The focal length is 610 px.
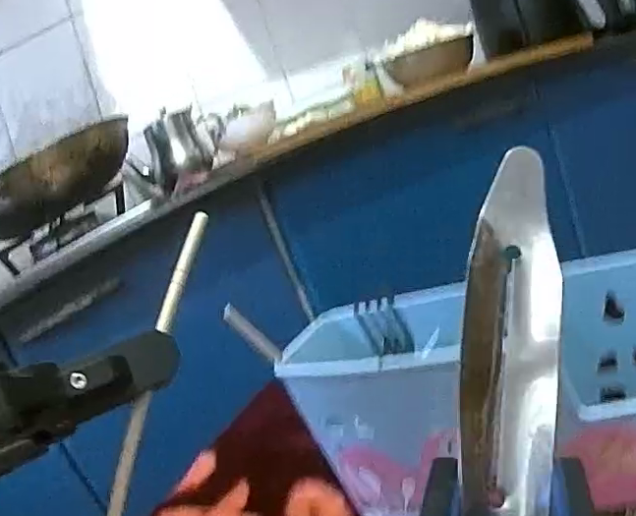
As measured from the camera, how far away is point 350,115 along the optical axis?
0.778 meters

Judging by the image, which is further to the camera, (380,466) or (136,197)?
(136,197)

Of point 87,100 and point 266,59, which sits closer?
point 87,100

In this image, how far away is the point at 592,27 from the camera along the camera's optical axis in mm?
1045

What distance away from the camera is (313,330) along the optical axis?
326 mm

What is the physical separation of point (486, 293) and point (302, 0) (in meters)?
1.299

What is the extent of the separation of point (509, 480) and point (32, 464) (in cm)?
74.8

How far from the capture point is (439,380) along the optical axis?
9.14 inches

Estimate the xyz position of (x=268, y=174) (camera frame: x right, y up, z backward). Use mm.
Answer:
(-66, 107, -775)

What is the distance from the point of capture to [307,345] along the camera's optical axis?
316 millimetres

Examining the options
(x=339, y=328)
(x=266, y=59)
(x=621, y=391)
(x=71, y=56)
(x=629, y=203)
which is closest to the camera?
(x=621, y=391)

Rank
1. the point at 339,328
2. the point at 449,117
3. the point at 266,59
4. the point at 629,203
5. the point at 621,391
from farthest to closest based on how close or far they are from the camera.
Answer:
the point at 266,59 > the point at 629,203 > the point at 449,117 > the point at 339,328 > the point at 621,391

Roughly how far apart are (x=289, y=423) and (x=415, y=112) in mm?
512

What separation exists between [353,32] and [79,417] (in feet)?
4.171

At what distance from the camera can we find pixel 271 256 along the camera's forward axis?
0.785 meters

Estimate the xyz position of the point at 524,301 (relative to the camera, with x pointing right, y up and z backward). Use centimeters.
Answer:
(4.3, -0.9, -11.9)

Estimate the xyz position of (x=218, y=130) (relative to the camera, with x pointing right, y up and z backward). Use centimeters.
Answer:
(-17.4, 21.2, -99.5)

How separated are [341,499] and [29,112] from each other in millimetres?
1070

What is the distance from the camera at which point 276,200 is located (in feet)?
2.559

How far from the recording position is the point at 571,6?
1086 millimetres

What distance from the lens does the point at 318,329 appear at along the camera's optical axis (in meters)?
0.326

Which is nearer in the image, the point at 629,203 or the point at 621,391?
the point at 621,391

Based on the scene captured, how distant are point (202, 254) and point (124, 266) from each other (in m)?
0.102
